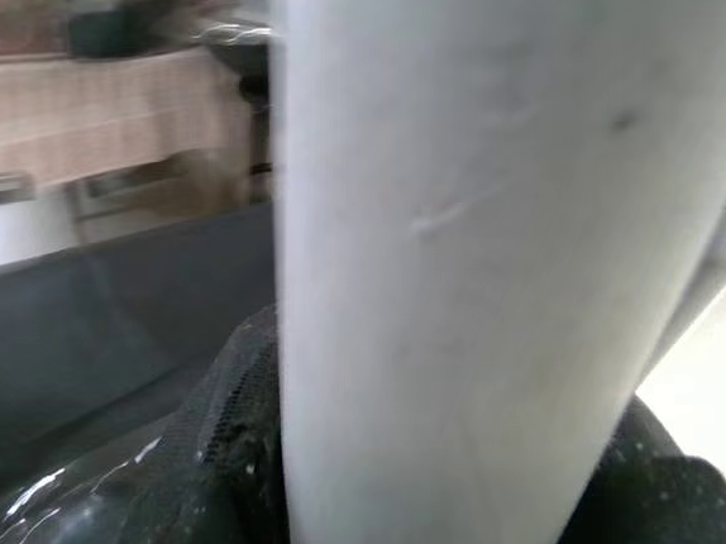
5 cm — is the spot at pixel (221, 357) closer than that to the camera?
no
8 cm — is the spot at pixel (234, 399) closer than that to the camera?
yes
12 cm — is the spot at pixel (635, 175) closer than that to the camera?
yes
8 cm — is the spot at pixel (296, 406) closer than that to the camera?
yes
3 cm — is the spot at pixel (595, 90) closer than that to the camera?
no
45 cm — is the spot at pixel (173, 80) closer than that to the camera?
no
